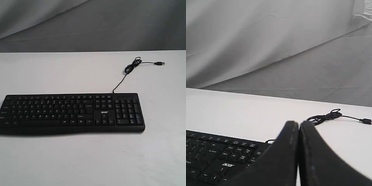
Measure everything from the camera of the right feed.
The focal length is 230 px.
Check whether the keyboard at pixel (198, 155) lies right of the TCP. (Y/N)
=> N
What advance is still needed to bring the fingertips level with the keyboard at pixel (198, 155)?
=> around 10.5 inches
